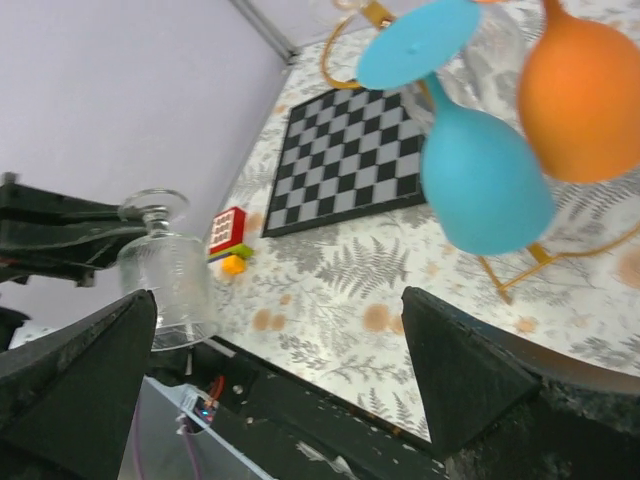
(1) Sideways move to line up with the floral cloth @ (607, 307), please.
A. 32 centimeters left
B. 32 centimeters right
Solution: B.
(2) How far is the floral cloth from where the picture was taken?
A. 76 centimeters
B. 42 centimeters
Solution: B.
